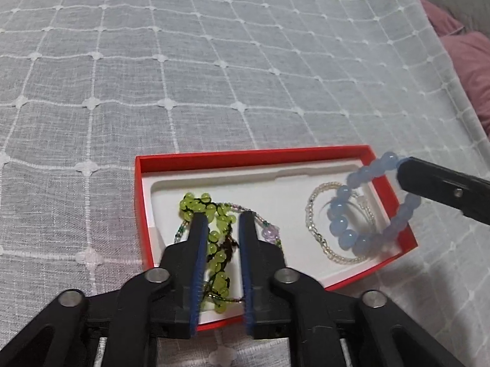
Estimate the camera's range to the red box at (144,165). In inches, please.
5.8 inches
